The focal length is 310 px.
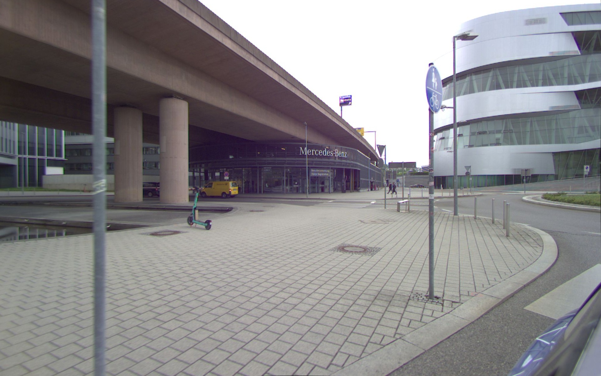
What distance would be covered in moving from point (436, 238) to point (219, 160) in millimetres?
40471

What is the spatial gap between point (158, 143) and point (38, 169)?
55365 mm

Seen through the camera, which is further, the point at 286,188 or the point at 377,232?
the point at 286,188

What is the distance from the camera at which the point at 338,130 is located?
178 ft

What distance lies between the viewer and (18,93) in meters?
26.0

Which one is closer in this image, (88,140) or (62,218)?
(62,218)

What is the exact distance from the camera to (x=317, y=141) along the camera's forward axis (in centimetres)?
5061

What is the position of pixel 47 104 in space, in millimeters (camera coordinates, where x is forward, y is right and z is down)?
(27978, -22401, -6887)

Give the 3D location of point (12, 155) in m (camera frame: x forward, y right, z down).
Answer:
(55.44, -50.71, -4.99)

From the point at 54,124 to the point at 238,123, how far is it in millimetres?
19254

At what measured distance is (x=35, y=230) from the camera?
34.8 ft

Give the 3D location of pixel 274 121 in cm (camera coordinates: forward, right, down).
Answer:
(3612, -255, -702)

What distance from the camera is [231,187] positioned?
36.4 m

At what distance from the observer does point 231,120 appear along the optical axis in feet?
105

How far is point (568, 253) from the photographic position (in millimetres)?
7027

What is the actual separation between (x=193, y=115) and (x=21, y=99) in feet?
45.2

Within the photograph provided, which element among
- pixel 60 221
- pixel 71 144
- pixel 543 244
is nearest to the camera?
pixel 543 244

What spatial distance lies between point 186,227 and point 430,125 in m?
7.73

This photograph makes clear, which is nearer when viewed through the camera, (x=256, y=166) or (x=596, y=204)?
(x=596, y=204)

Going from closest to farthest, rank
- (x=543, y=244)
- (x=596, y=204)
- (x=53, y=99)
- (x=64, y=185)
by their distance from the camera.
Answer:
(x=543, y=244) → (x=596, y=204) → (x=53, y=99) → (x=64, y=185)

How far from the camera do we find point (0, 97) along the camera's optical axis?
24.9 m

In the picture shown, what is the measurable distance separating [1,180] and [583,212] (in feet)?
255

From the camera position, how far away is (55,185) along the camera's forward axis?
52594 mm
